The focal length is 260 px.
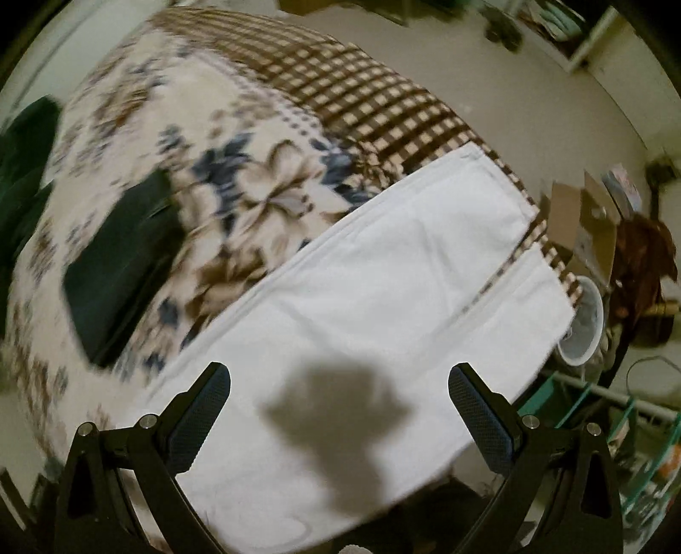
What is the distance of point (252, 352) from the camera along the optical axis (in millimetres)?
370

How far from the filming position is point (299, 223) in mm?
375

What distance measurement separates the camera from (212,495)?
0.33 meters

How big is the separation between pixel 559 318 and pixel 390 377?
356mm

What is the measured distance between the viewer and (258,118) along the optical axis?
0.39 meters

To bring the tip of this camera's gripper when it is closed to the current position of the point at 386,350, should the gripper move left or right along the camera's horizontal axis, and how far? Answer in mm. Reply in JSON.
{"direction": "right", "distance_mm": 66}

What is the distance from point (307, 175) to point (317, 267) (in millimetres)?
148

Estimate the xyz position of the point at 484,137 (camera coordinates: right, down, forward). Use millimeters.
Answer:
(580, -614, 809)

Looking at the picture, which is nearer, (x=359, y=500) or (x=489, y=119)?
(x=359, y=500)

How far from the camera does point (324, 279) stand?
14.66 inches

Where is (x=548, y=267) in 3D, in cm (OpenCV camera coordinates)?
(40.0, -4.0, 38.5)

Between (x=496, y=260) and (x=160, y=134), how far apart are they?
721mm

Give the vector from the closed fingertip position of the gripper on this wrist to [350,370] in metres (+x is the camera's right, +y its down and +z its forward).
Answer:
(0.012, 0.083, 0.239)

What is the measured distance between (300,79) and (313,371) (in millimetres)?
555

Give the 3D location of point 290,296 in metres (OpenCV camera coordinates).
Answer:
(-0.073, 0.012, 0.370)

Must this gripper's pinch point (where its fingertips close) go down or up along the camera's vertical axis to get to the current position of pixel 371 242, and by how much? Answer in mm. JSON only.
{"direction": "up", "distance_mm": 104}

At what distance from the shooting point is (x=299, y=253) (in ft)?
1.22

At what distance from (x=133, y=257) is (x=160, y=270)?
57 millimetres

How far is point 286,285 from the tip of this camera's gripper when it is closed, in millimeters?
258

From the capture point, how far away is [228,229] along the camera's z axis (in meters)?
0.37

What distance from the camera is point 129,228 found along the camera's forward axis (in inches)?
12.90

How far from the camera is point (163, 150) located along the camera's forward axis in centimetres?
38.9

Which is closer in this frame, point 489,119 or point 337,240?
point 337,240

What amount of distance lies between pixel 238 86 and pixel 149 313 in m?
0.48
